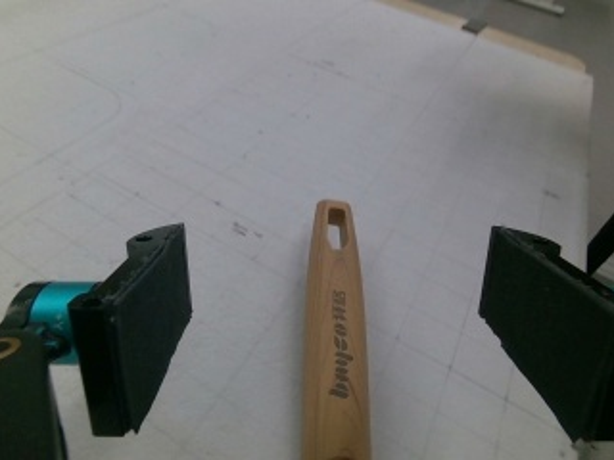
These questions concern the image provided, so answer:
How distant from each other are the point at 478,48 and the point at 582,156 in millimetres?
175

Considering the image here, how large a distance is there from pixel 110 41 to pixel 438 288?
0.966ft

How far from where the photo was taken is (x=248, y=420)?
14.3cm

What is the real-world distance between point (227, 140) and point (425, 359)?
16.3cm

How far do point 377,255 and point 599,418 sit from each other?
13.9cm

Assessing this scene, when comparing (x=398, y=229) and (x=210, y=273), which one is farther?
(x=398, y=229)

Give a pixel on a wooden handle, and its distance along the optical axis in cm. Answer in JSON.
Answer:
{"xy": [334, 336], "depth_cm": 14.5}

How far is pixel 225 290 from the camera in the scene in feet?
0.583

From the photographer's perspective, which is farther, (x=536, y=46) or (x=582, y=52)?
(x=582, y=52)

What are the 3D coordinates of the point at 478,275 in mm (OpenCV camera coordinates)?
(85, 22, 208)

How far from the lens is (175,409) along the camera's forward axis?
5.59 inches

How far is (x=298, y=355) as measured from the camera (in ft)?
0.535

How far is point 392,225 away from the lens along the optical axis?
0.222 meters

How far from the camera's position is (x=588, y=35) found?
8.150 ft

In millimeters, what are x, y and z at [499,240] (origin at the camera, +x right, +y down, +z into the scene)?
(44, 2, 96)

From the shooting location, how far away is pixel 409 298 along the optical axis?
7.54 inches

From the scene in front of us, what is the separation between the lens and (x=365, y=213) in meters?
0.224

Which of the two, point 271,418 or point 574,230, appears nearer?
point 271,418
